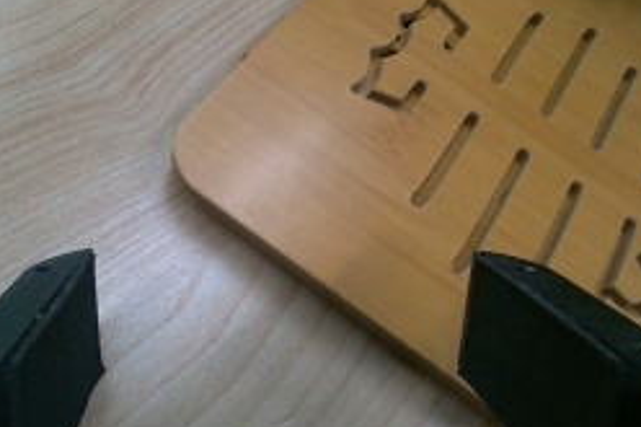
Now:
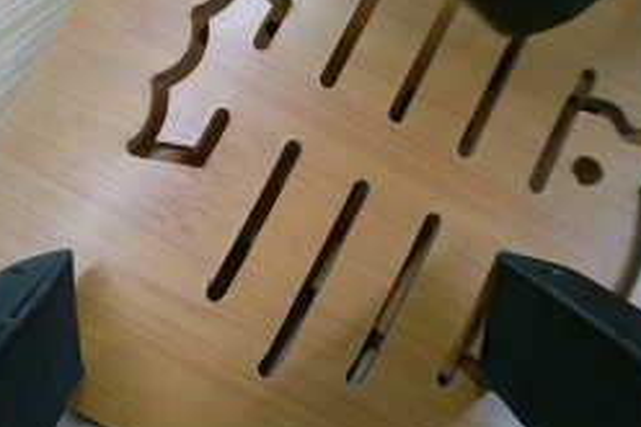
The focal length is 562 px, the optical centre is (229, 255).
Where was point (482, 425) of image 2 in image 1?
hidden
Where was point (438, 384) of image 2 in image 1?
hidden
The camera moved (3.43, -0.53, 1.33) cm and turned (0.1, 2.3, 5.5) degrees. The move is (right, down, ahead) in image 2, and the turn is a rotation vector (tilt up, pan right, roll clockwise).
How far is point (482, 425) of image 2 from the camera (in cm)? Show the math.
Same point in image 1: hidden, so can't triangulate
Estimated depth ≈ 9.3 cm
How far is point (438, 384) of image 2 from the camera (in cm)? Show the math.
Same point in image 1: hidden, so can't triangulate
Estimated depth ≈ 9.4 cm
